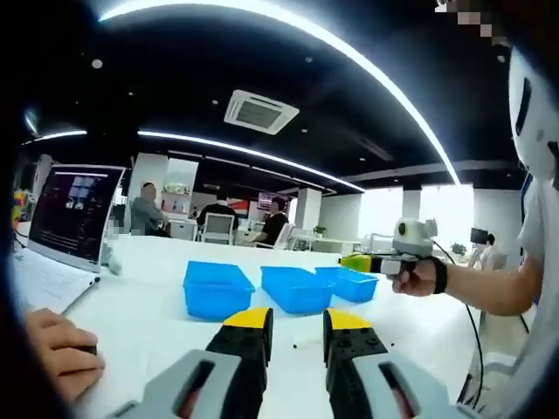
Input: Has the spot at (386, 223) got more than 3 m of space between it and the camera?
1) Yes 2) No
Output: 1)
Input: Has the spot at (328, 243) got more than 2.9 m of space between it and the camera?
1) No 2) Yes
Output: 2)
Input: Has the spot at (251, 148) got more than 2 m of space between it and the camera?
1) No 2) Yes
Output: 2)
